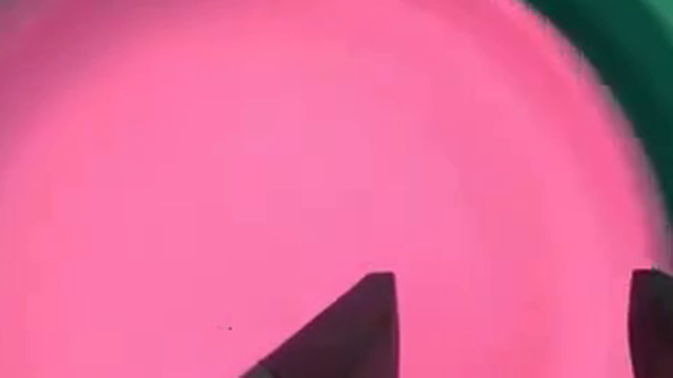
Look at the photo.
Distance from the point at (202, 339) to the point at (529, 370)?
a. 17.3 cm
b. 8.2 cm
Answer: b.
What depth would a depth sensor at the camera report for the point at (202, 339)?
a. 9.5 cm
b. 36.1 cm
c. 18.5 cm
d. 70.5 cm
Answer: c.
Guess how far the point at (636, 221) is from the lens.
a. 10.7 cm
b. 17.2 cm
Answer: b.
Find the depth of the point at (632, 247).
a. 16.9 cm
b. 9.2 cm
Answer: a.
Need depth of the point at (669, 167) from the camera.
a. 35.4 cm
b. 17.9 cm
Answer: b.
